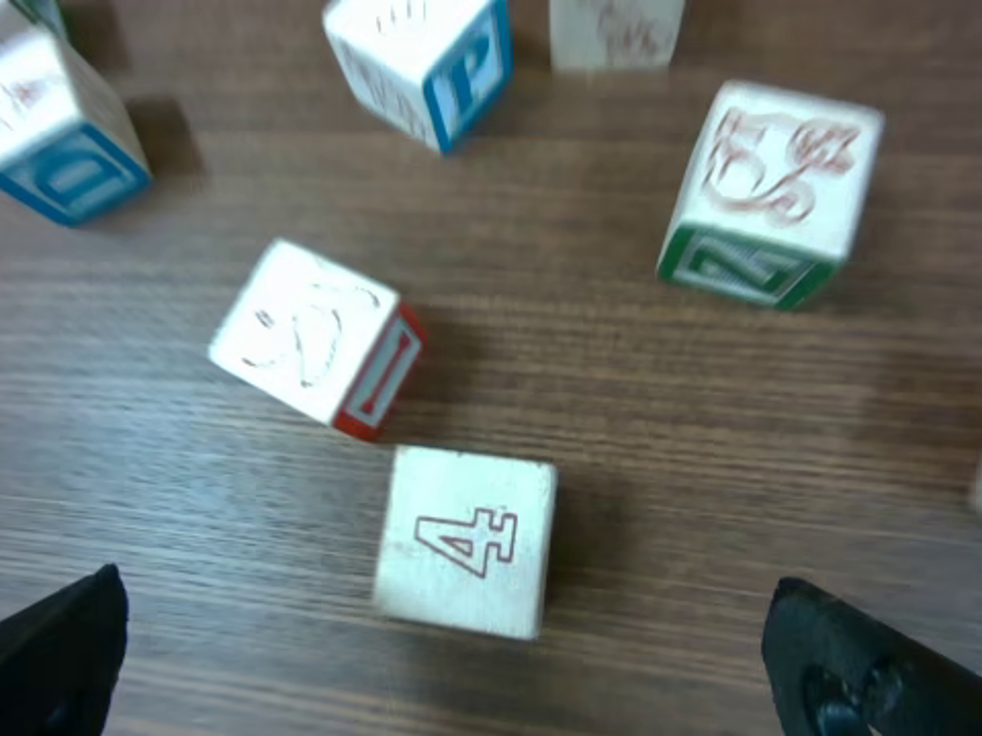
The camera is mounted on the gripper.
Prompt: jaws left of the large white cube at (54,150)? (Y/N)
Response: N

Prompt: To place the large white cube at (54,150) at the bird cube at (782,164), which direction across the image would it travel, left or right?
Response: Right

